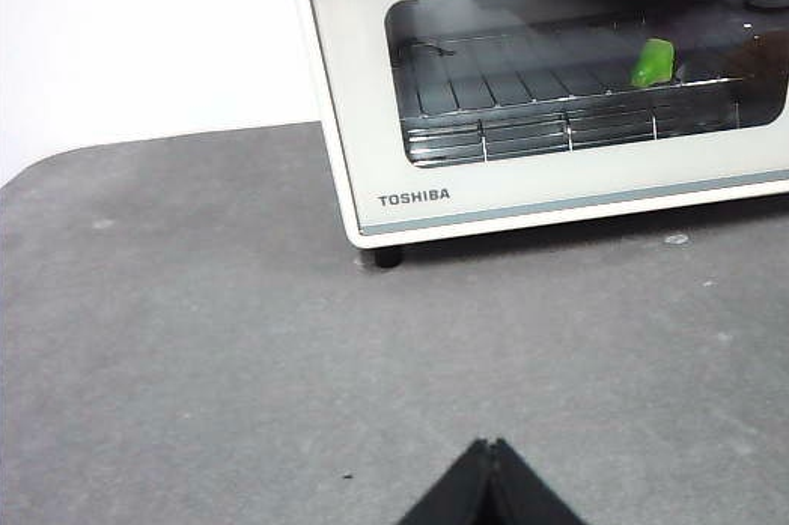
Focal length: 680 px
How far forward must the end effector still travel before its fingertips draw level with the oven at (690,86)? 30.6 centimetres.
What lateral and vertical jog brings the TCP onto the line toward the oven? Right: 11.3 centimetres; up: 6.1 centimetres.
